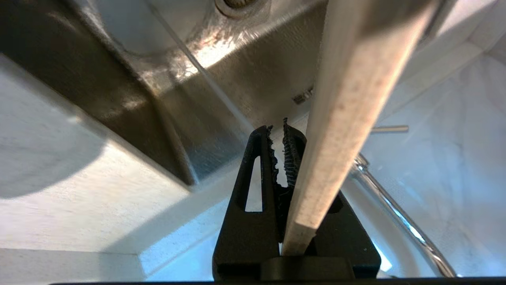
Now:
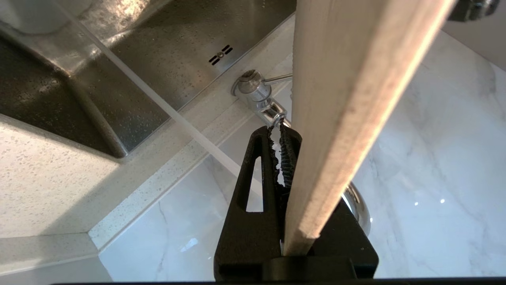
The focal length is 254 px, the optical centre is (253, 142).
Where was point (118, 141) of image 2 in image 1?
[191, 168]
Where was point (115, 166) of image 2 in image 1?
[186, 194]
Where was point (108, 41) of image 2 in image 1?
[196, 68]
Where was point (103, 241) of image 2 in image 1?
[152, 267]
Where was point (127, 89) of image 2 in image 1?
[207, 116]
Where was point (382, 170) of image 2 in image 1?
[469, 245]
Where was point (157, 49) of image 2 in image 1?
[242, 81]
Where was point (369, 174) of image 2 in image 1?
[453, 246]
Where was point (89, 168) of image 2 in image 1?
[165, 194]
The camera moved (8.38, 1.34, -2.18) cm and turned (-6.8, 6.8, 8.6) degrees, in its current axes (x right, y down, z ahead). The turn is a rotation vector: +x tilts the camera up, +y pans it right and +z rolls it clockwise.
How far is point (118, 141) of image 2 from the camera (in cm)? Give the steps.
In image 1: (191, 168)
Lens distortion: small
Without the rotation = (191, 168) rotated by (6.8, -6.8, -8.6) degrees = (161, 150)
Parallax in x = 161 - 118 = 43 px
Pixels from centre = 161 - 253 = -92 px
Depth = (focal length * move right - pixels from centre * move ahead) / parallax = (254 * 8.38 - (-92) * (-2.18)) / 43 = (2128.52 - 200.56) / 43 = 1927.96 / 43 = 44.8 cm
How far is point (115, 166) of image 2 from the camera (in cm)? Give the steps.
In image 1: (186, 194)
Lens distortion: small
Without the rotation = (186, 194) rotated by (6.8, -6.8, -8.6) degrees = (161, 176)
Parallax in x = 161 - 115 = 46 px
Pixels from centre = 161 - 253 = -92 px
Depth = (focal length * move right - pixels from centre * move ahead) / parallax = (254 * 8.38 - (-92) * (-2.18)) / 46 = (2128.52 - 200.56) / 46 = 1927.96 / 46 = 41.9 cm
